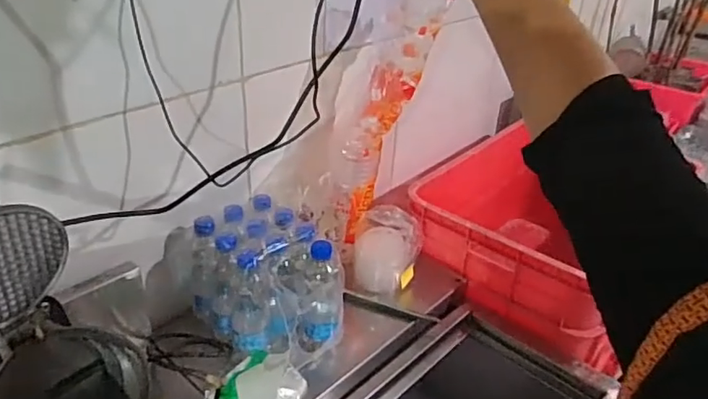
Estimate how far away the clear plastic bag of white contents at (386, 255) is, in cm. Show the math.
Opposite edges: (386, 204), (386, 295)
Physical span ≈ 16.0 cm
Span in the image = 295 − 204 = 91 px
Focal length ≈ 540 px
Depth = focal length × physical span ÷ span in the image = 540 × 16.0 ÷ 91 = 94.9 cm
